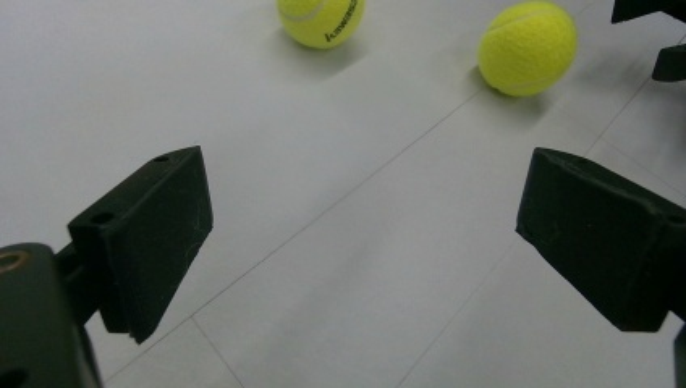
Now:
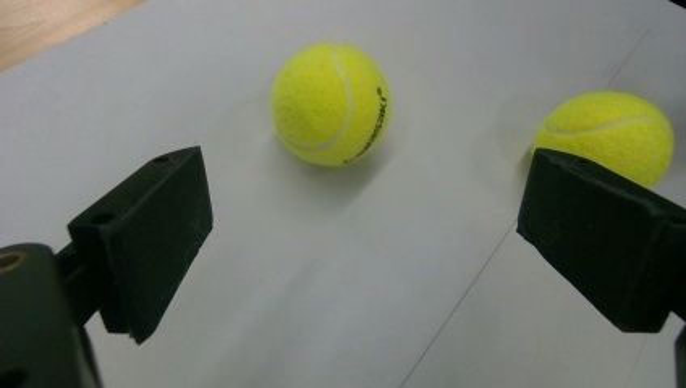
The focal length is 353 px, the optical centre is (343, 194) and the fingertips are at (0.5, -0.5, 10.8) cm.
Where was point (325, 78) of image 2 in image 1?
out of view
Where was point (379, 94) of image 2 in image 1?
out of view
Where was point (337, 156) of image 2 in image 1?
[320, 27]
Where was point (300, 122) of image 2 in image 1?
[289, 1]
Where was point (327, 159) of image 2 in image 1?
[313, 29]
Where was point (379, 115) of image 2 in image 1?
[352, 0]
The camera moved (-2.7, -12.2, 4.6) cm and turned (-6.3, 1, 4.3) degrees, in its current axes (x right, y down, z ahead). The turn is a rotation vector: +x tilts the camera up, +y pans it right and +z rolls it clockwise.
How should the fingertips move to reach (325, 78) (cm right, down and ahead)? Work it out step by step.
In image 1: out of view, so can't triangulate
Depth by eye ≈ 16.6 cm
Right of the camera = (x - centre x) · depth / focal length = (325 - 343) · 16.6 / 353 = -0.8 cm
Down from the camera = (y - centre y) · depth / focal length = (78 - 194) · 16.6 / 353 = -5.5 cm
Offset = (right, down, depth) - fingertips = (-0.8, -5.5, 16.6) - (0.5, -0.5, 10.8) = (-1.3, -5.0, 5.8) cm
Between the fingers? no
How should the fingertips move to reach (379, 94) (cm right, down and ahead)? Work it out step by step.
In image 1: out of view, so can't triangulate
Depth by eye ≈ 17.6 cm
Right of the camera = (x - centre x) · depth / focal length = (379 - 343) · 17.6 / 353 = 1.8 cm
Down from the camera = (y - centre y) · depth / focal length = (94 - 194) · 17.6 / 353 = -5.0 cm
Offset = (right, down, depth) - fingertips = (1.8, -5.0, 17.6) - (0.5, -0.5, 10.8) = (1.3, -4.5, 6.8) cm
Between the fingers? no
